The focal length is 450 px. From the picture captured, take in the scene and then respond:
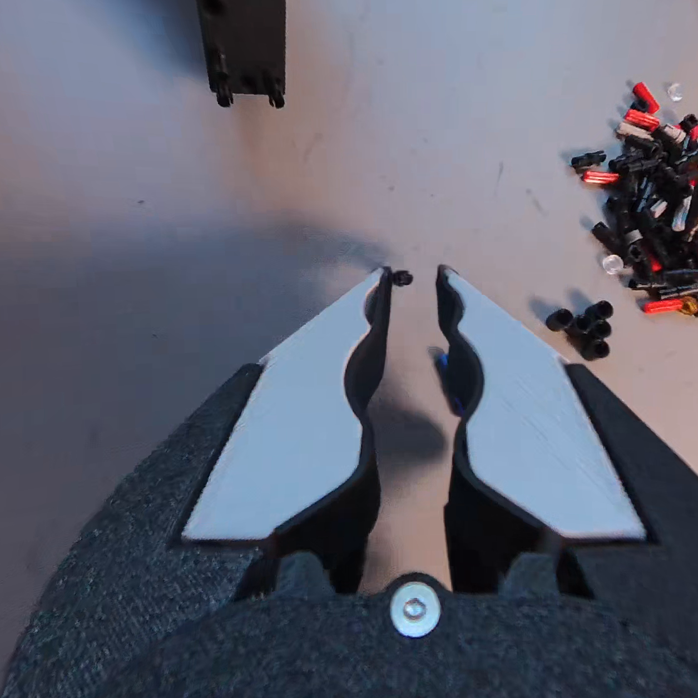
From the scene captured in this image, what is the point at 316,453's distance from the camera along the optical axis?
7.8cm

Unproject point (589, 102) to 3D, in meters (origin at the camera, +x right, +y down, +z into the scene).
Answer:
(0.114, -0.116, 0.186)

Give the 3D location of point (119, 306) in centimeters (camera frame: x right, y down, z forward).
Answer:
(-7.2, -1.5, 16.0)

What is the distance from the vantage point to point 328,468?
0.075m

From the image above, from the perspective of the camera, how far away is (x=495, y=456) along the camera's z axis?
0.073 metres

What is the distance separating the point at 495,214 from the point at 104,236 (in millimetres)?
142

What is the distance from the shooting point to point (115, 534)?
71mm

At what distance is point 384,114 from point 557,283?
10.0cm

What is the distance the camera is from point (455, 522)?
0.079m

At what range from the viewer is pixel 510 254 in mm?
170

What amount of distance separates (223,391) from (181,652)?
4.7 cm

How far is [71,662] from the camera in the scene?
5.9 centimetres

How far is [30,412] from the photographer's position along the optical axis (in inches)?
6.02

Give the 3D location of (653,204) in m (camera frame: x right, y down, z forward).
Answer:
(0.130, -0.061, 0.167)

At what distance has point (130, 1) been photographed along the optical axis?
18.3 centimetres
